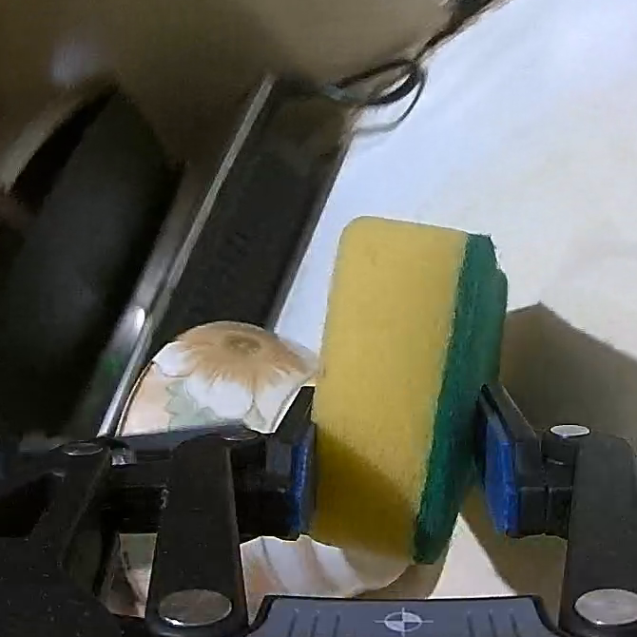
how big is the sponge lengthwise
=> 2.3 inches
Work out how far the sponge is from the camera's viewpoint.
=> 4.9 inches
